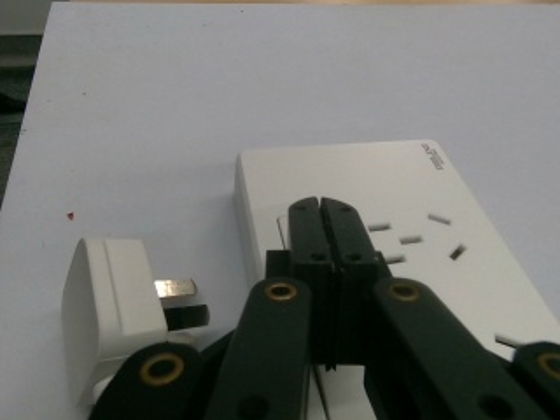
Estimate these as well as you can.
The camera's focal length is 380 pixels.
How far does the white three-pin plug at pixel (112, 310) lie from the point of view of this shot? 92 millimetres.
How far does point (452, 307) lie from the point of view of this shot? 113 millimetres.
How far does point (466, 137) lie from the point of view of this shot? 204 millimetres.
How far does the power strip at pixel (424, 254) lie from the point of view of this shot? 123 millimetres.
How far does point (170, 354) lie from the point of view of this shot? 58 millimetres.
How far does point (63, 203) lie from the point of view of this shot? 148 millimetres.
